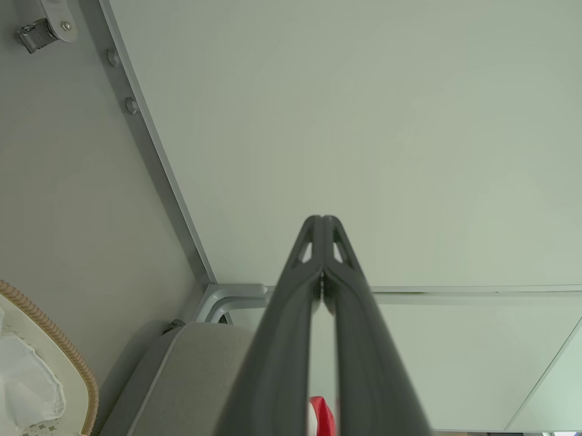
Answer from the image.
Question: How far into the scene is point (x=85, y=401), counting from the camera?
1: 20.5 centimeters
2: 40.7 centimeters
Answer: 2

Question: what depth is point (x=213, y=36) at
1: 97.6 centimeters
2: 27.2 centimeters
3: 185.0 centimeters
4: 51.5 centimeters
Answer: 4

Question: distance camera point (x=341, y=140)
1: 13.2 centimeters
2: 28.1 centimeters
3: 59.6 centimeters
Answer: 3

Question: So how far away from us is point (x=438, y=201) in this picture?
1: 100.4 centimeters
2: 243.0 centimeters
3: 64.5 centimeters
4: 156.2 centimeters
Answer: 3

Question: When you look at this photo, can you tell me which of the two, point (x=488, y=411) or point (x=2, y=129), is positioned farther away from the camera that took it?
1: point (x=488, y=411)
2: point (x=2, y=129)
Answer: 1

Question: is point (x=385, y=191) closer than 88 centimeters to the camera
1: No
2: Yes
Answer: 2

